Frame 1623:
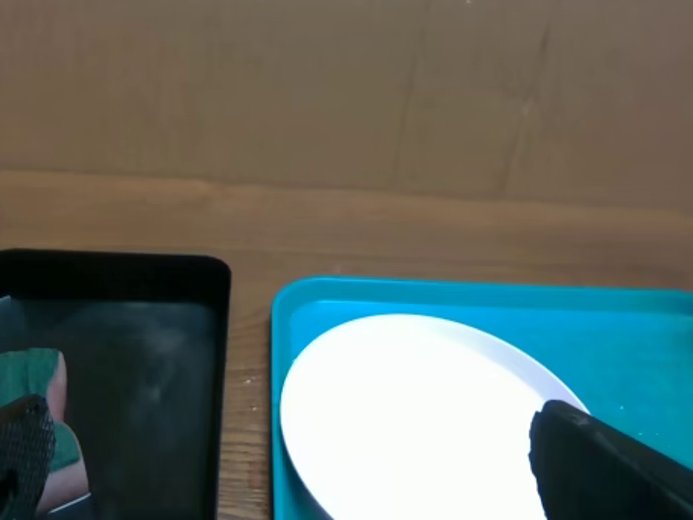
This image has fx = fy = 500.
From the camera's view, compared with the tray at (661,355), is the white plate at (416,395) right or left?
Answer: Left
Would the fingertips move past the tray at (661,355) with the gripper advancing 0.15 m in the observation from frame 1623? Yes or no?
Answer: No
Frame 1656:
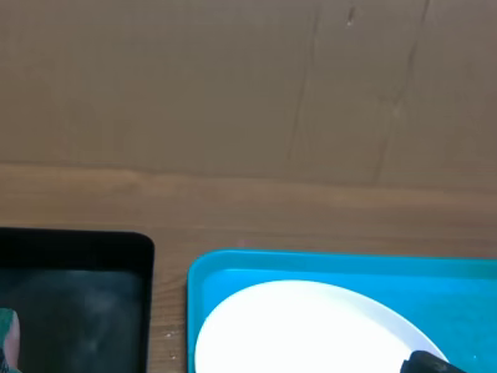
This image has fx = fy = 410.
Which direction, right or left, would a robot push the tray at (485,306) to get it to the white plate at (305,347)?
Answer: Left
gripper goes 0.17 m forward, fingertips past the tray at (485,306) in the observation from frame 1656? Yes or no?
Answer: No
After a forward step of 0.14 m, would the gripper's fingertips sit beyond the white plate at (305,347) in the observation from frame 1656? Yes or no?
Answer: No
